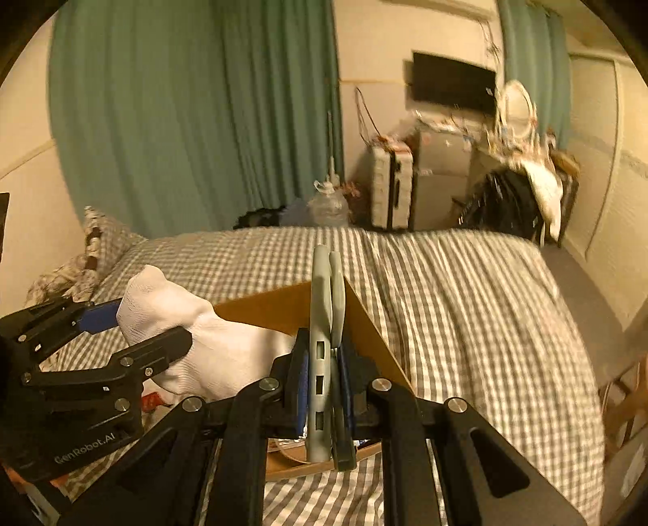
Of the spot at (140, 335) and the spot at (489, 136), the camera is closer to the spot at (140, 335).
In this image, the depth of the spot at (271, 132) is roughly 1831 mm.
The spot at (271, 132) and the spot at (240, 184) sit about 538 mm from each other.
